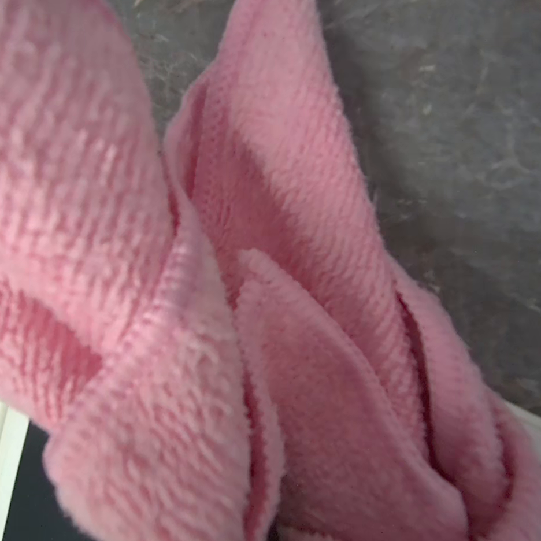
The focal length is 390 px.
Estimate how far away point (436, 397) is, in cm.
8.2
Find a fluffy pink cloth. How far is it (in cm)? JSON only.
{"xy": [161, 282], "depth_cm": 6.1}
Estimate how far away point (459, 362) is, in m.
0.081
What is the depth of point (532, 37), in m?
0.083
